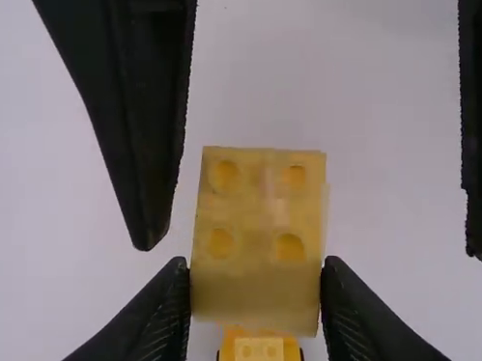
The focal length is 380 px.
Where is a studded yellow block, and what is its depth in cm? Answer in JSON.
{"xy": [258, 214], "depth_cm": 9.3}
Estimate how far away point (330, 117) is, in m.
0.340
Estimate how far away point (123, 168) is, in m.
0.071
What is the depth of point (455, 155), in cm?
32.5
